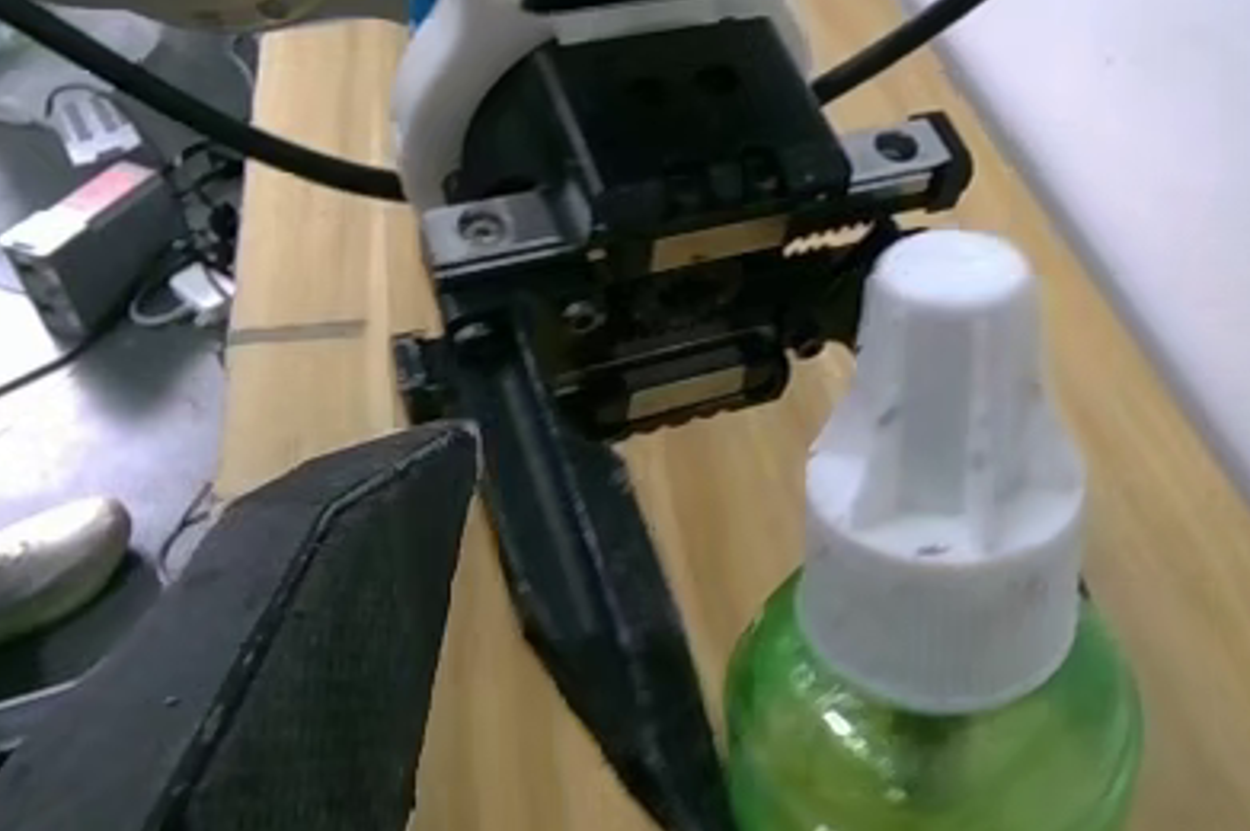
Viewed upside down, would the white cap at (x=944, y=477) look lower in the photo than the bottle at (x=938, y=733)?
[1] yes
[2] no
1
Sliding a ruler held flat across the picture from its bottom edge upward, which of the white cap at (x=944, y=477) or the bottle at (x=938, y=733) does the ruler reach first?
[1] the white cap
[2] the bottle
2
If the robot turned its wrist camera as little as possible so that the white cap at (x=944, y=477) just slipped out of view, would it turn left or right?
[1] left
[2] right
1
